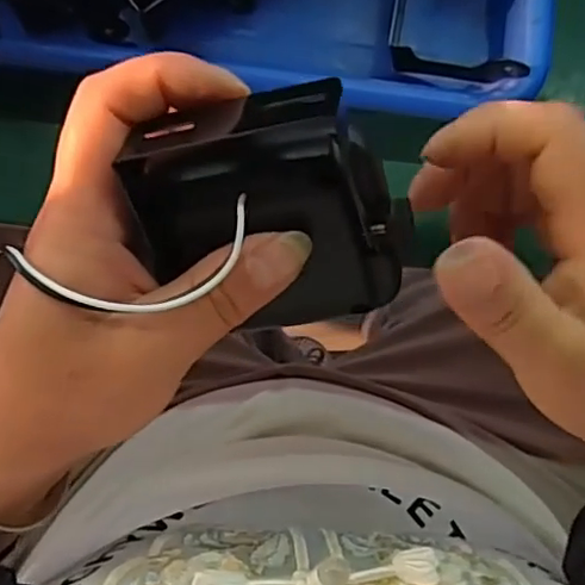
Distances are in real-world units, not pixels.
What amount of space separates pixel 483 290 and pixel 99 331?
0.335 ft

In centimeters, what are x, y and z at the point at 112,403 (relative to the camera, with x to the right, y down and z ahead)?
(-5.0, 3.1, 19.5)

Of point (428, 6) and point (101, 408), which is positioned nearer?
point (101, 408)

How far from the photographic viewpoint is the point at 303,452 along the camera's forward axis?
0.366m

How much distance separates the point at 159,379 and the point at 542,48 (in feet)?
0.632

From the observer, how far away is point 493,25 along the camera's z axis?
0.930ft

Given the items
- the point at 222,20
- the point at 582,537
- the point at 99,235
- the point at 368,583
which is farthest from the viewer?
the point at 222,20

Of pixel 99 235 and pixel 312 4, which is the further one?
pixel 312 4

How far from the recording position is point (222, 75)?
0.188 m

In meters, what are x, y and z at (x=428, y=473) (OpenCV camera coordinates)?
(0.073, 0.097, 0.366)

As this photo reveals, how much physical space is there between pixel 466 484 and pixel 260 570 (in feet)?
0.570

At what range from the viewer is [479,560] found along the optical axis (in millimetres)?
234

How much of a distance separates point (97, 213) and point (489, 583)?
0.164 metres

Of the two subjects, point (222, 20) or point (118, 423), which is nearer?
point (118, 423)

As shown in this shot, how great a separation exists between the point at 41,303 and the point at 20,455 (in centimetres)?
5.4

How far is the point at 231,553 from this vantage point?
0.762 feet

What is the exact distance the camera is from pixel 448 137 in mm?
199

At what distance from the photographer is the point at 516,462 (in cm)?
43.4

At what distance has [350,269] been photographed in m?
0.208

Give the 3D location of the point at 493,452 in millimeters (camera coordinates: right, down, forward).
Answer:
(130, 103, 440)

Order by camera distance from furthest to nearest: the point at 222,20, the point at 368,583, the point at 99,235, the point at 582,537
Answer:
the point at 222,20 → the point at 582,537 → the point at 368,583 → the point at 99,235

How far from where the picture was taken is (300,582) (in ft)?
0.711

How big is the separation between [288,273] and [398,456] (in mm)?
210
